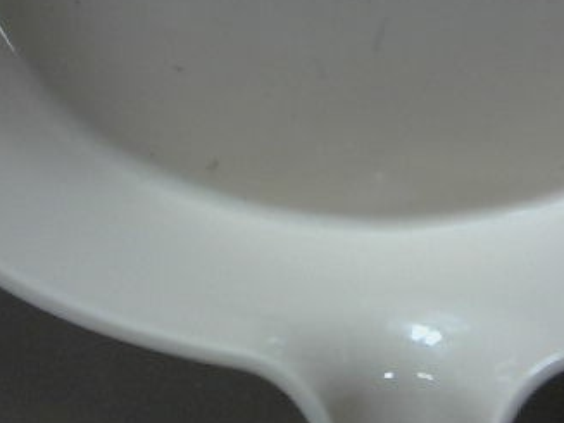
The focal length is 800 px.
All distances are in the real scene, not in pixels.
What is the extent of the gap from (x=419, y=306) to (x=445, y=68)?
0.06 metres

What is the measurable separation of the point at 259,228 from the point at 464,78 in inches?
2.33

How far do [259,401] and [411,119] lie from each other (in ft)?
0.44

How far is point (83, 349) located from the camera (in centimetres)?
28.3

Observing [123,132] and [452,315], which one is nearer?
[452,315]

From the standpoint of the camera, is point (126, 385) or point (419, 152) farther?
point (126, 385)

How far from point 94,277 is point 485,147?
0.09m

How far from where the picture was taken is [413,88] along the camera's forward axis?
18.5 cm

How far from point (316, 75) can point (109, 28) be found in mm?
48

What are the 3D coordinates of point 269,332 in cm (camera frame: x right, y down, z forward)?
(-0.2, 2.3, 15.5)

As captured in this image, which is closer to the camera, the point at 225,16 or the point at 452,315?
the point at 452,315

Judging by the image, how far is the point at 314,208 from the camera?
7.42 inches

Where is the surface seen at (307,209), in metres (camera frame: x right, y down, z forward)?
(0.006, 0.000, 0.189)

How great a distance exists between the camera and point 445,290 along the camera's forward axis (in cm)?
16.8

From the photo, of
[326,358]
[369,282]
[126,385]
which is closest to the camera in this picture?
[326,358]

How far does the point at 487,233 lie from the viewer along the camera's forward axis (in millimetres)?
182

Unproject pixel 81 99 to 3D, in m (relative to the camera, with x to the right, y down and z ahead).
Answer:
(-0.046, -0.026, 0.188)

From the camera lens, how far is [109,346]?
0.28 metres

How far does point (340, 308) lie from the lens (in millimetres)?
165

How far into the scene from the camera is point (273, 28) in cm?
18.4

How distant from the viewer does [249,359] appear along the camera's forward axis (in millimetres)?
147

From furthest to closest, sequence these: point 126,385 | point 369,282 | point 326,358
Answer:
point 126,385 → point 369,282 → point 326,358
